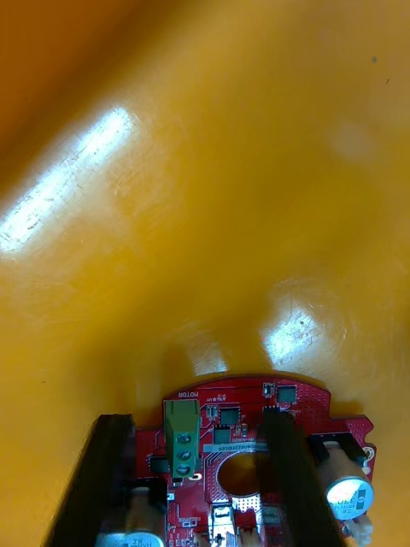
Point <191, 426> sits 0.10 meters from the camera.
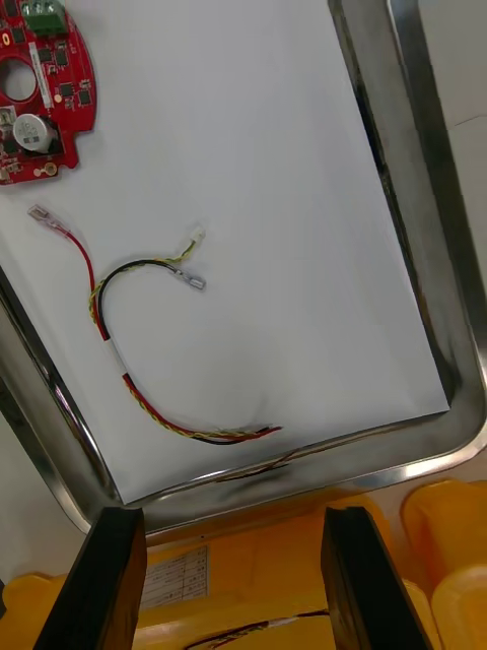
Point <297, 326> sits 0.22 meters from the camera.
